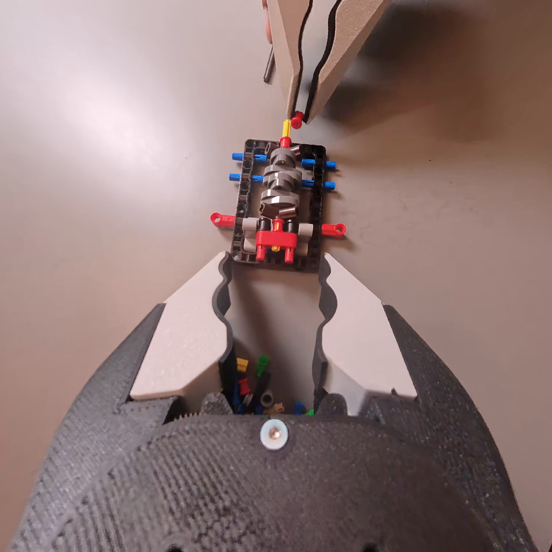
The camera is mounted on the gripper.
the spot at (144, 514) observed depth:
1.6 in.
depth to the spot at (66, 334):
5.8 in.
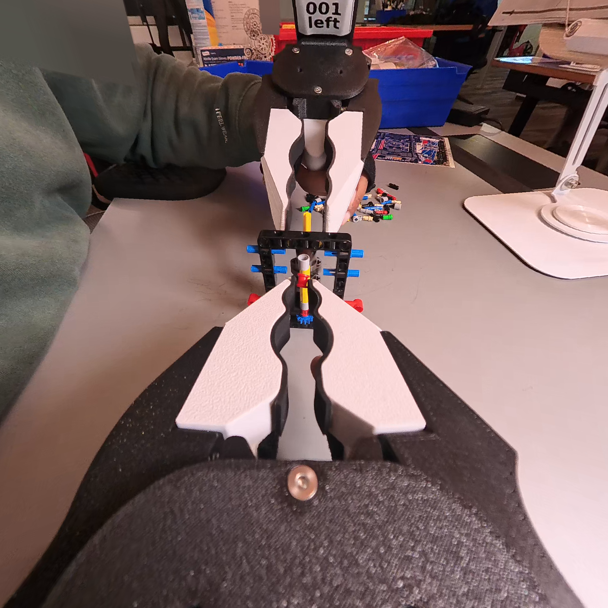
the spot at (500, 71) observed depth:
153.4 in.
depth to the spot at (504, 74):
153.9 in.
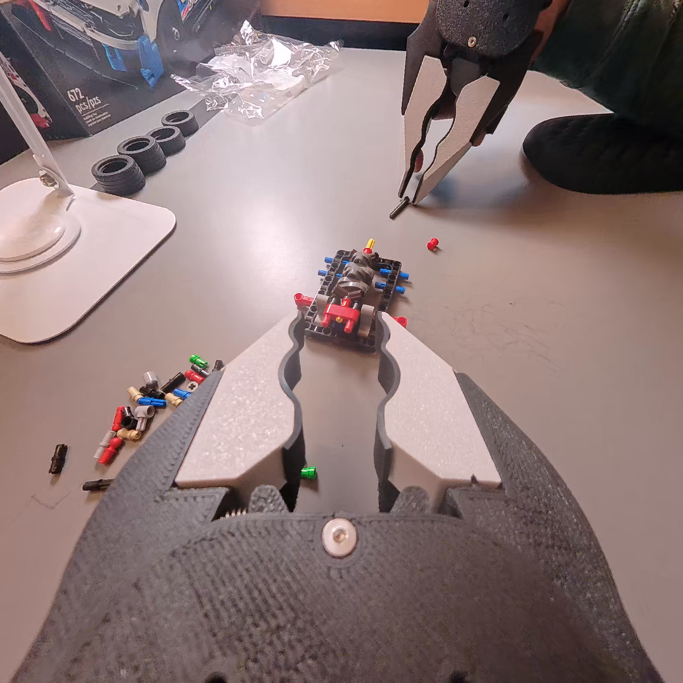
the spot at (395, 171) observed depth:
12.6 in.
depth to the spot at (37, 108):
14.0 in.
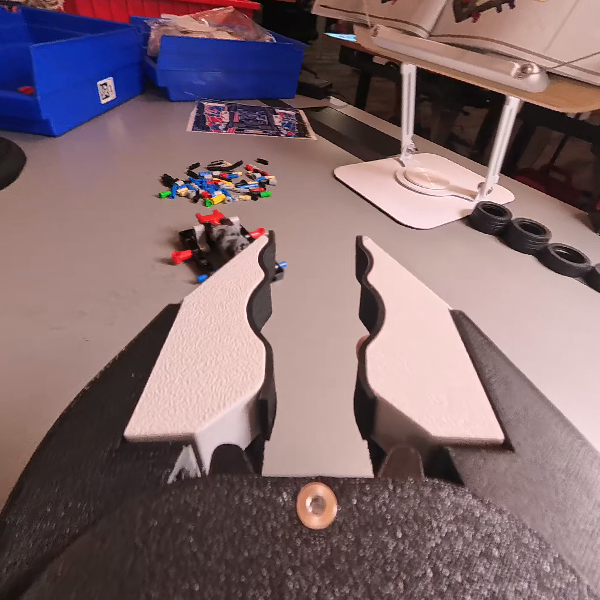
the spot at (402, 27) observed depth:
13.2 in.
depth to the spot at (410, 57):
14.1 in.
